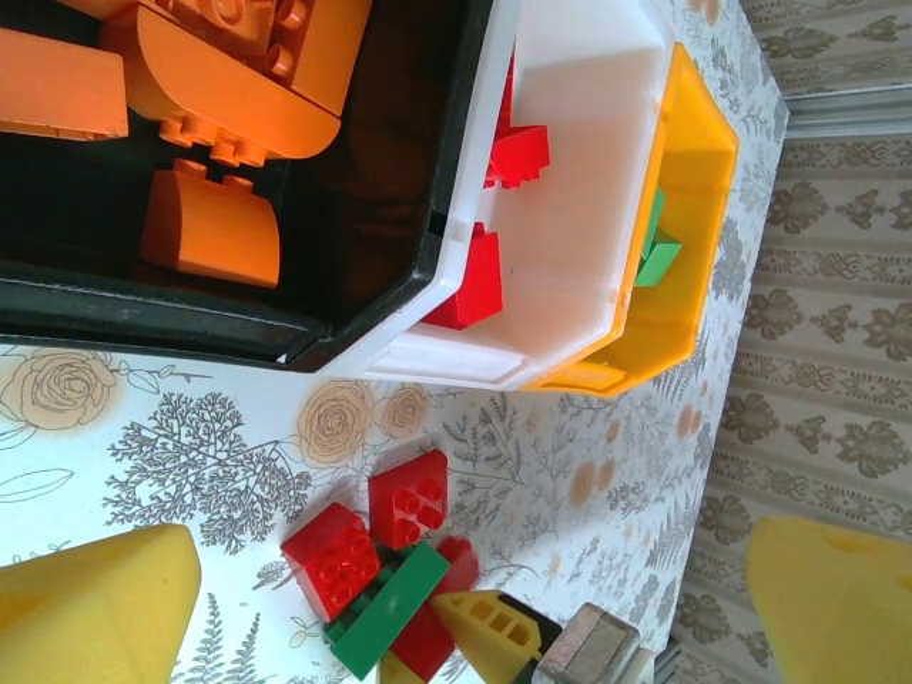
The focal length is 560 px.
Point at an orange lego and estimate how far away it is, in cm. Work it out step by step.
Location: (210, 228)
Edge pixels: (147, 209), (277, 233)
Apparent size = √((277 - 147)² + (233 - 209)²) = 132 px
Real size ≈ 3.9 cm
Depth = focal length · real size / apparent size = 560 · 3.9 / 132 = 16.5 cm
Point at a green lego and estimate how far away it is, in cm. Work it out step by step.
Location: (368, 626)
Edge pixels: (338, 659), (439, 555)
Apparent size = √((439 - 338)² + (659 - 555)²) = 145 px
Real size ≈ 6.4 cm
Depth = focal length · real size / apparent size = 560 · 6.4 / 145 = 24.7 cm
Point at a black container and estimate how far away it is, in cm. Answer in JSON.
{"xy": [362, 207], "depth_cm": 17.8}
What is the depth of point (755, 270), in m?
0.742
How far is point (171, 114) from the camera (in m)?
0.154
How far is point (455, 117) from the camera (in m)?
0.161
